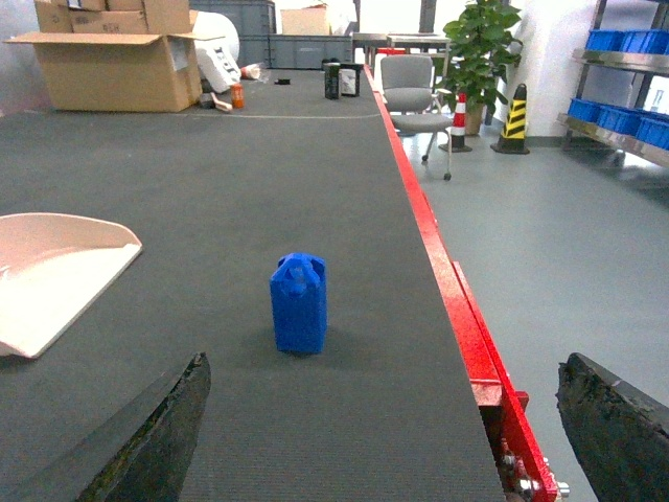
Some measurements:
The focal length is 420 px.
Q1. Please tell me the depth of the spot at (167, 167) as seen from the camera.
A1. 94.7cm

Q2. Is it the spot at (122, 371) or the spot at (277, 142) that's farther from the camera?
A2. the spot at (277, 142)

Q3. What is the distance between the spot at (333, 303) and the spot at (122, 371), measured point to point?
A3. 22.4cm

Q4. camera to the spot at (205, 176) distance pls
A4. 90.0cm

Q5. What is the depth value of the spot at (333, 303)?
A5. 48.4cm

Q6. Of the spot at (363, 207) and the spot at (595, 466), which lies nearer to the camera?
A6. the spot at (595, 466)

